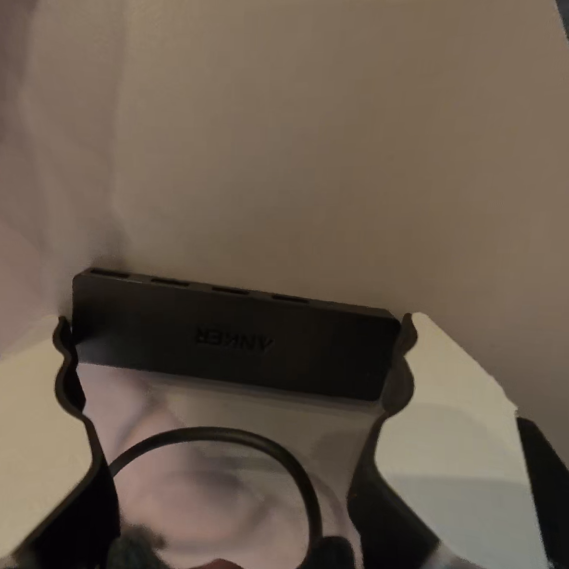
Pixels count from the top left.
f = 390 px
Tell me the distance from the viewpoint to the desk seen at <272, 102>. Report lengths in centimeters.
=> 12.9 cm
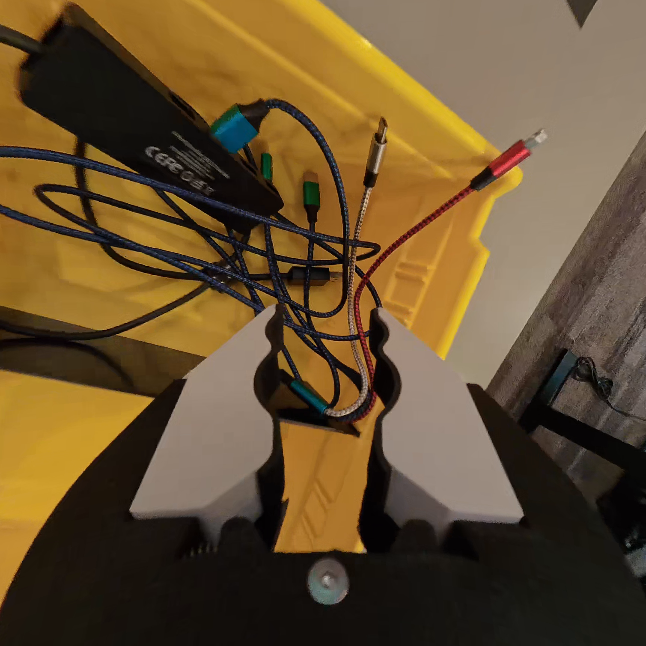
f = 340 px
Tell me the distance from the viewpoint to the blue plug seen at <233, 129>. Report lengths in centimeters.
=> 14.6 cm
